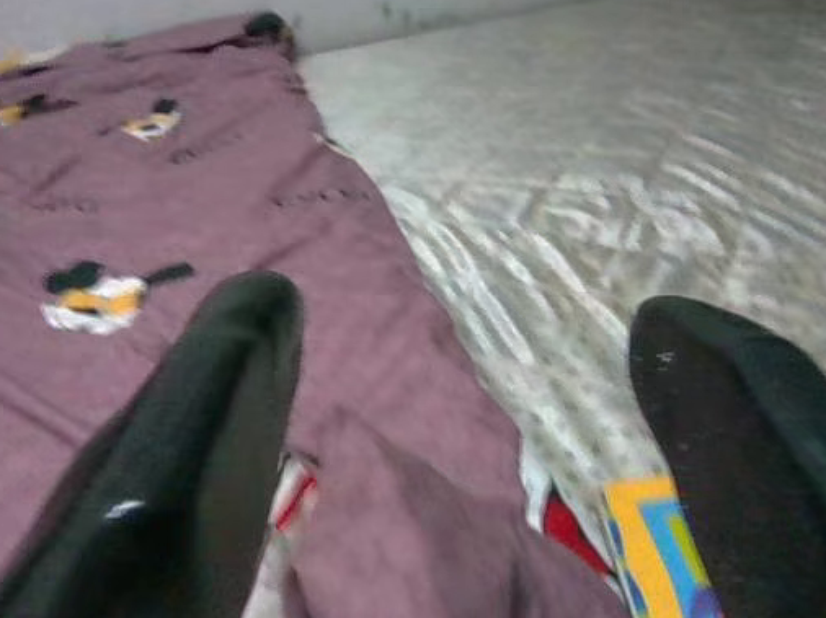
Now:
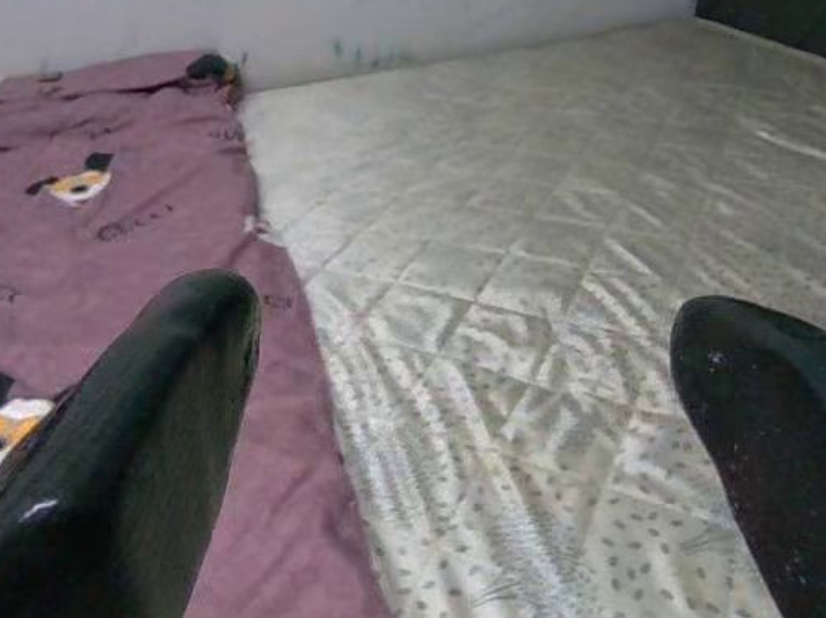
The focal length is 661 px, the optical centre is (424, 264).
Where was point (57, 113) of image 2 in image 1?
[124, 71]
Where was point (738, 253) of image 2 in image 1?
[822, 135]
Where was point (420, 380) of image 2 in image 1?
[507, 249]
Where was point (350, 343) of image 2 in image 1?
[431, 226]
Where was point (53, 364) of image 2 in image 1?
[140, 253]
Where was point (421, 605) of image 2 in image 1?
[537, 420]
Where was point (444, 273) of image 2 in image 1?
[518, 168]
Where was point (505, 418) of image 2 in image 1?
[599, 271]
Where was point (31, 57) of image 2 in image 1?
[97, 26]
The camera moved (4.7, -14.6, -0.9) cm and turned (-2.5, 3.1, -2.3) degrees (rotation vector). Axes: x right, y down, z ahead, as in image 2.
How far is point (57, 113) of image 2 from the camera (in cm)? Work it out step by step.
Same point in image 1: (124, 71)
Lens distortion: small
Corrected for the turn = (124, 71) rotated by (2.5, -3.1, 2.3) degrees = (84, 20)
Shift in y = 20 − 113 = -93 px
Pixels from centre = 20 − 264 = -244 px
Depth = (focal length × move down − pixels from centre × move ahead) ÷ shift = (661 × (-14.6) − (-244) × (-0.9)) ÷ (-93) = (-9650.6 − 219.6) ÷ (-93) = -9870.2 ÷ (-93) = 106.1 cm
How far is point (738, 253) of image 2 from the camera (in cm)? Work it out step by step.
Same point in image 1: (822, 135)
Lens distortion: small
Corrected for the turn = (822, 135) rotated by (2.5, -3.1, 2.3) degrees = (783, 124)
Shift in y = 124 − 253 = -129 px
Pixels from centre = 124 − 264 = -140 px
Depth = (focal length × move down − pixels from centre × move ahead) ÷ shift = (661 × (-14.6) − (-140) × (-0.9)) ÷ (-129) = (-9650.6 − 126) ÷ (-129) = -9776.6 ÷ (-129) = 75.8 cm
